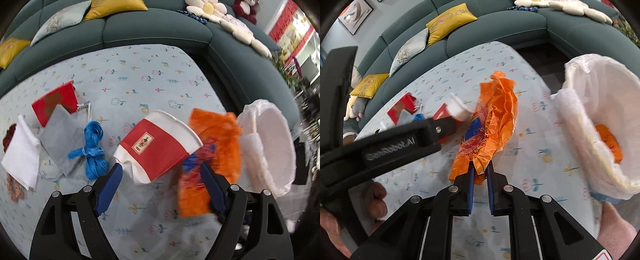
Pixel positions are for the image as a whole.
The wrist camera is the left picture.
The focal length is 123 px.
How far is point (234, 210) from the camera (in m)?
0.05
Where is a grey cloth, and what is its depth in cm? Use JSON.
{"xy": [60, 138], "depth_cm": 14.7}
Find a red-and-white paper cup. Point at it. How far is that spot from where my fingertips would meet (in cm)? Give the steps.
Where the fingertips would meet: pixel (160, 162), depth ≈ 13.1 cm
Red-and-white paper cup: pixel (158, 148), depth ≈ 13.1 cm
Ahead = object depth − fingertip depth = 13.1 − 13.1 = 0.0 cm
Right of the fingertips ≈ -0.2 cm
Down from the fingertips ≈ -1.5 cm
Distance = √(ahead² + right² + down²) = √(0.0² + (-0.2)² + (-1.5)²) = 1.5 cm
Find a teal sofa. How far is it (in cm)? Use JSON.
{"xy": [156, 28], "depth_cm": 51.0}
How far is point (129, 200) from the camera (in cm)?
13.8
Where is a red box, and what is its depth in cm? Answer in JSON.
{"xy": [56, 102], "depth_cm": 14.3}
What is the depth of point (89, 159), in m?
0.14
